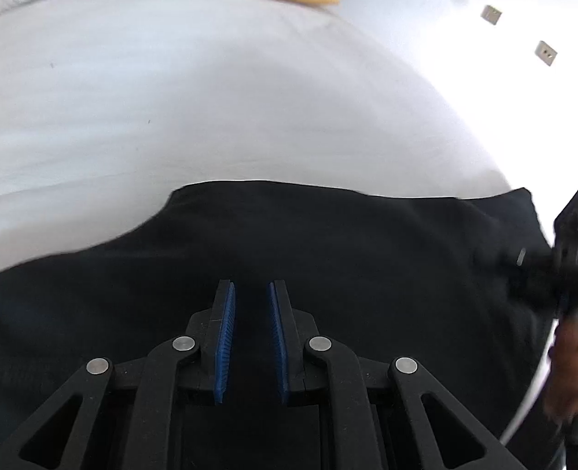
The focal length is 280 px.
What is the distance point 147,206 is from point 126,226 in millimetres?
23

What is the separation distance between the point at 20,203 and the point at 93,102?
0.450ft

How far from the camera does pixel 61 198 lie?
15.9 centimetres

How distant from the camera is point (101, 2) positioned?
14.51 inches

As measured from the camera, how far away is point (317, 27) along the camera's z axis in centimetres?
56.8

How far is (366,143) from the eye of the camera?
0.323 m

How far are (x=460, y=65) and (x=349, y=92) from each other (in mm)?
1221

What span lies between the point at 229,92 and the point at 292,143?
0.101 meters

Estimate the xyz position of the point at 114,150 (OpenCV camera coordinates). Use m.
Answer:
(-0.146, -0.070, 0.197)

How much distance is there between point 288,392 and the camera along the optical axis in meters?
0.066

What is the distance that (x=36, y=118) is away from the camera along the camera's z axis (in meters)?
0.180

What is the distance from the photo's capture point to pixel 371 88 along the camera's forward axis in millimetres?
427

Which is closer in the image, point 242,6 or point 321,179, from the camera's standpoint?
point 321,179

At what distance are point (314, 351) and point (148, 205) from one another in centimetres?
16.3

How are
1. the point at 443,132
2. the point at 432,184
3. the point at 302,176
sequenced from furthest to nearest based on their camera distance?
the point at 443,132 → the point at 432,184 → the point at 302,176

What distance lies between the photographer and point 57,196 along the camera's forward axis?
6.20 inches

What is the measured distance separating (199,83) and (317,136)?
0.493 ft

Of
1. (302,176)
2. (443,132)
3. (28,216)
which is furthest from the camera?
(443,132)

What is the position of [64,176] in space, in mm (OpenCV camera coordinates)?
(-175, -44, 168)

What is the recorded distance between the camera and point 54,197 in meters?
0.157

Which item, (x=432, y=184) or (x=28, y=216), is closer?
(x=28, y=216)

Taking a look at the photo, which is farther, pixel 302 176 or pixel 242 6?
pixel 242 6

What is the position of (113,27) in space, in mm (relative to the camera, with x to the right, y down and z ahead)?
(-284, -348, 309)
